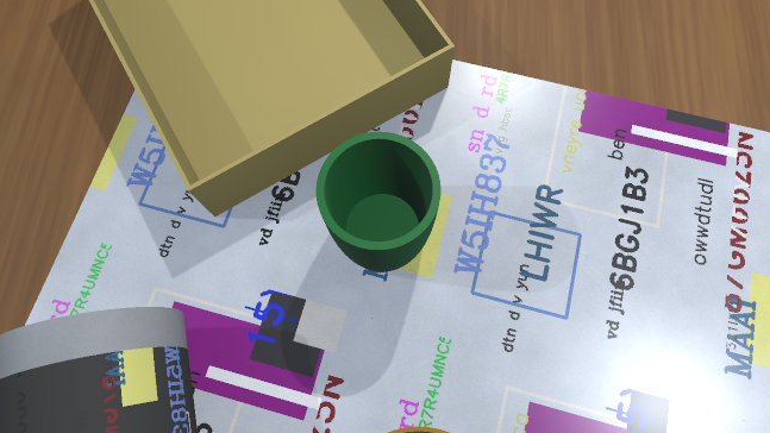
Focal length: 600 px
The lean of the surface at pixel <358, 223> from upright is 90°.
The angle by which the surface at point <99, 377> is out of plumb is 63°.
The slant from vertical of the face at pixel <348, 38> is 90°.
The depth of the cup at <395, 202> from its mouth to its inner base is 5.9 cm.
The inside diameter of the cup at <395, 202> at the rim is 4.1 cm.
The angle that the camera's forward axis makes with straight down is 16°.
